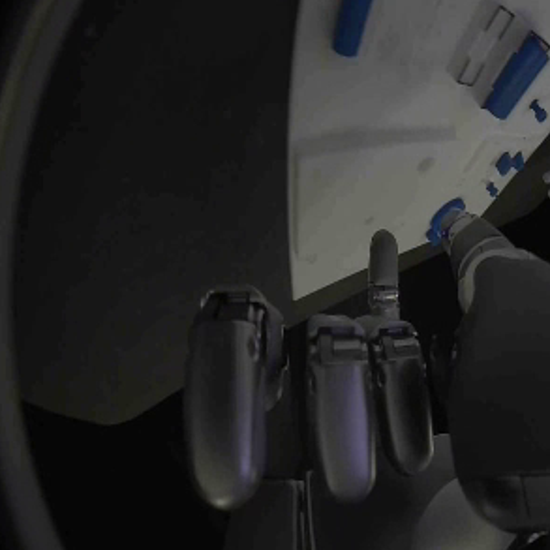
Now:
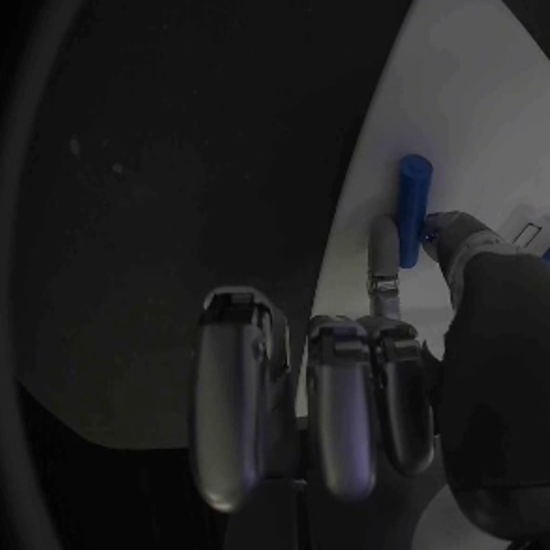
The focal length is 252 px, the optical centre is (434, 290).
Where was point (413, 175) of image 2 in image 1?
out of view
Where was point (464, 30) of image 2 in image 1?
out of view
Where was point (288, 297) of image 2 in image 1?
[258, 125]
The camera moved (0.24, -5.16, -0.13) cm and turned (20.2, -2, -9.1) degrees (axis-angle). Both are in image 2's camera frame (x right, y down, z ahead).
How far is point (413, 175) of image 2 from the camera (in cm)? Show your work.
Same point in image 1: out of view, so can't triangulate
Depth: about 10.6 cm
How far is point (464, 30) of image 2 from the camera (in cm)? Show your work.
Same point in image 1: out of view, so can't triangulate
Depth: about 7.7 cm
